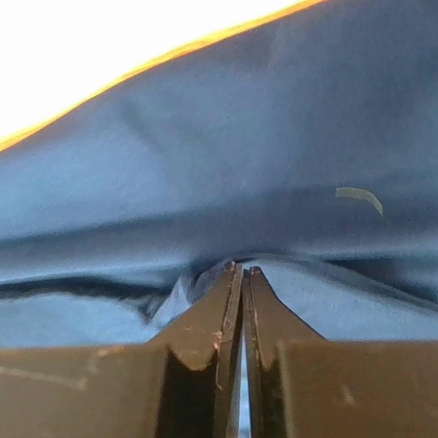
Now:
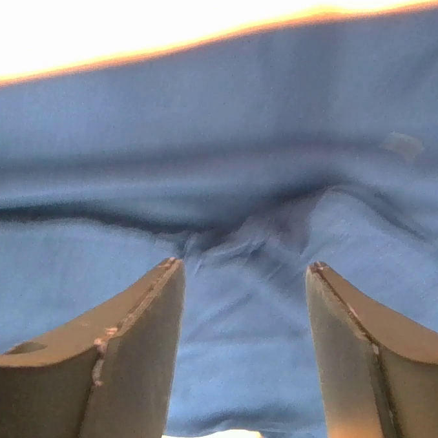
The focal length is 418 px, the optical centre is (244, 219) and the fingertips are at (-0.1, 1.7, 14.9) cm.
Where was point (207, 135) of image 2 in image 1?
[126, 209]
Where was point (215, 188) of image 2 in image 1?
[157, 256]
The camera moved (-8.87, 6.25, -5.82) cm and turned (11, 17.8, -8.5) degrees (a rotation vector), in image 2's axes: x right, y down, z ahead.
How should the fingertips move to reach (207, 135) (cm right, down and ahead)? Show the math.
Same point in image 1: (126, 209)
Lens distortion: small
Corrected for the turn = (126, 209) rotated by (-11, -17.8, 8.5) degrees = (-39, 264)
Disparity in x = -39 − 207 = -246 px
Pixels from centre = -39 − 244 = -283 px
Depth = (focal length × move right − pixels from centre × move ahead) ÷ disparity = (418 × (-8.87) − (-283) × (-5.82)) ÷ (-246) = (-3707.66 − 1647.06) ÷ (-246) = -5354.72 ÷ (-246) = 21.8 cm
Right of the camera = (x − centre x) × depth ÷ focal length = (207 − 244) × 21.8 ÷ 418 = -1.9 cm
Down from the camera = (y − centre y) × depth ÷ focal length = (135 − 219) × 21.8 ÷ 418 = -4.4 cm
From the fingertips = (right, down, depth) − fingertips = (-1.9, -4.4, 21.8) − (-0.1, 1.7, 14.9) = (-1.8, -6.1, 6.9) cm
If I closed now, would that point be between the fingertips? no
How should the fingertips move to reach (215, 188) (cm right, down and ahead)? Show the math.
Same point in image 1: (157, 256)
Lens distortion: small
Corrected for the turn = (157, 256) rotated by (-11, -17.8, 8.5) degrees = (-11, 324)
Disparity in x = -11 − 215 = -226 px
Pixels from centre = -11 − 244 = -255 px
Depth = (focal length × move right − pixels from centre × move ahead) ÷ disparity = (418 × (-8.87) − (-255) × (-5.82)) ÷ (-226) = (-3707.66 − 1484.1) ÷ (-226) = -5191.76 ÷ (-226) = 23.0 cm
Right of the camera = (x − centre x) × depth ÷ focal length = (215 − 244) × 23.0 ÷ 418 = -1.6 cm
Down from the camera = (y − centre y) × depth ÷ focal length = (188 − 219) × 23.0 ÷ 418 = -1.7 cm
From the fingertips = (right, down, depth) − fingertips = (-1.6, -1.7, 23.0) − (-0.1, 1.7, 14.9) = (-1.5, -3.4, 8.1) cm
If I closed now, would that point be between the fingertips? no
